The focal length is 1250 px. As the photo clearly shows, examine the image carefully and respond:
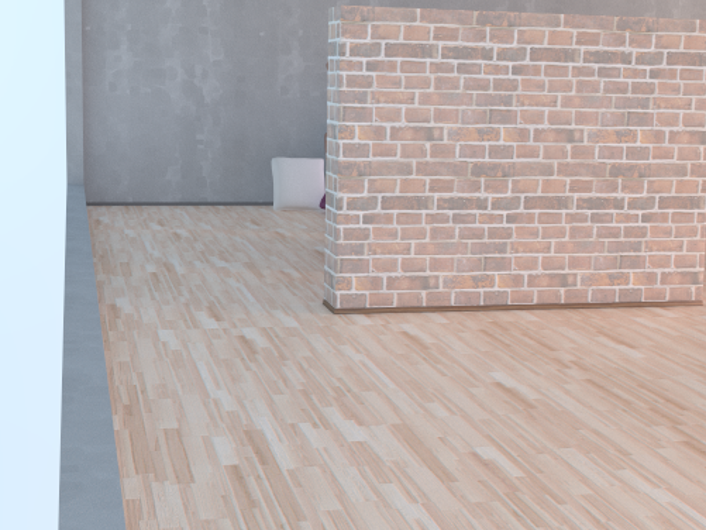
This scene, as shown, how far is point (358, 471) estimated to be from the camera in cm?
263

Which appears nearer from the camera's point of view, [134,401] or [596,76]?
[134,401]

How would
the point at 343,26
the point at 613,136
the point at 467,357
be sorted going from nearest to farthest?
the point at 467,357, the point at 343,26, the point at 613,136

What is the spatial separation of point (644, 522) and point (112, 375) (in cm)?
163

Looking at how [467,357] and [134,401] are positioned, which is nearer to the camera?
[134,401]

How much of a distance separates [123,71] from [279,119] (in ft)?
3.28

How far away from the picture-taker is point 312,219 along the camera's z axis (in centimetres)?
724

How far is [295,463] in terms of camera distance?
2681 mm

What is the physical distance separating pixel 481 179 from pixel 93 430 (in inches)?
90.4

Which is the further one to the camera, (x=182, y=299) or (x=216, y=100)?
(x=216, y=100)

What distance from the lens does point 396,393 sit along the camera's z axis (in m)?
3.28

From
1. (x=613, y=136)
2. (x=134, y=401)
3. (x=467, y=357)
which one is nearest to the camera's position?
(x=134, y=401)

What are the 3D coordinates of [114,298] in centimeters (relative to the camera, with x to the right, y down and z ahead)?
(-87, 12, 459)

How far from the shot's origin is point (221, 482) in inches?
100

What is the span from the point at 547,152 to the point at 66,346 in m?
2.01

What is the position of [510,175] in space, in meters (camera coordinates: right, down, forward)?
(0.56, -0.32, 4.43)

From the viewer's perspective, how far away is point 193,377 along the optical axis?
3424 mm

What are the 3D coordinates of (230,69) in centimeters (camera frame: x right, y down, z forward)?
(-76, -121, 778)

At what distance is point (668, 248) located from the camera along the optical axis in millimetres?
4607

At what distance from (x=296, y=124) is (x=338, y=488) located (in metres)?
5.57

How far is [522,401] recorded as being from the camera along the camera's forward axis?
3228mm

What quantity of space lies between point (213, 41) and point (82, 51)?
79 cm

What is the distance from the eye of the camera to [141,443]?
2.81m
